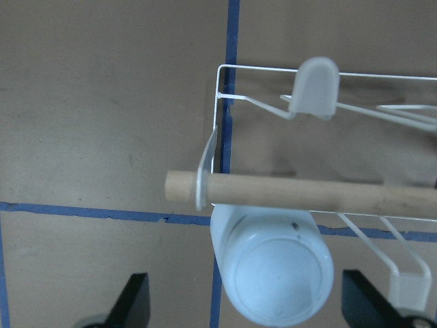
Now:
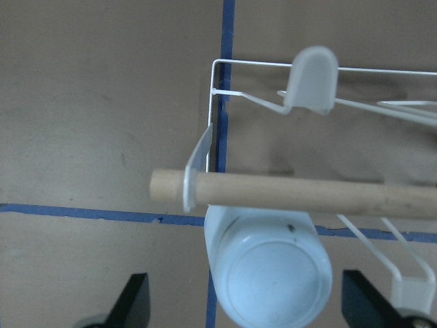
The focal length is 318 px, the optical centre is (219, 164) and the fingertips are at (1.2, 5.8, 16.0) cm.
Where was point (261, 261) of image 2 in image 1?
[266, 257]
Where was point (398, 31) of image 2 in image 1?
[397, 38]
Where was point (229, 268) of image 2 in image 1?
[237, 264]
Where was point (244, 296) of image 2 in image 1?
[250, 290]
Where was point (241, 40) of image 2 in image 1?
[245, 46]
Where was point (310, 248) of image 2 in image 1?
[313, 245]
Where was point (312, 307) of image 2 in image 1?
[314, 300]
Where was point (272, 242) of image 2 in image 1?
[278, 239]
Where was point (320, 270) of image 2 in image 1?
[322, 266]
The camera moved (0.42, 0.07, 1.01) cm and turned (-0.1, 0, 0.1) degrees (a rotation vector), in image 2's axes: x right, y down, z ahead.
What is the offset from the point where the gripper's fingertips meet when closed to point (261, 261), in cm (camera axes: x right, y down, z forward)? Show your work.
Same point in image 1: (266, 257)
Lens distortion: small
Corrected for the turn = (266, 257) rotated by (0.1, 0, -0.1) degrees = (266, 256)
Parallax in x = 266 - 261 = 5 px, too small to triangulate
Depth ~ 14.9 cm
Right of the camera = (x - centre x) * depth / focal length = (261 - 219) * 14.9 / 318 = 2.0 cm
Down from the camera = (y - centre y) * depth / focal length = (261 - 164) * 14.9 / 318 = 4.5 cm
From the fingertips = (right, down, depth) - fingertips = (2.0, 4.5, 14.9) - (1.2, 5.8, 16.0) = (0.8, -1.3, -1.1) cm
Is that point where the fingertips would close? maybe
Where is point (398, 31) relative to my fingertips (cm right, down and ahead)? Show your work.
Same point in image 1: (397, 38)
Lens distortion: small
Corrected for the turn = (397, 38) rotated by (0.1, 0, -0.1) degrees = (397, 37)
Parallax in y = 37 - 31 = 6 px, too small to triangulate
Depth ~ 26.9 cm
Right of the camera = (x - centre x) * depth / focal length = (398 - 219) * 26.9 / 318 = 15.1 cm
Down from the camera = (y - centre y) * depth / focal length = (31 - 164) * 26.9 / 318 = -11.3 cm
From the fingertips = (right, down, depth) - fingertips = (15.1, -11.3, 26.9) - (1.2, 5.8, 16.0) = (13.9, -17.1, 10.9) cm
Is that point where the fingertips would close? no
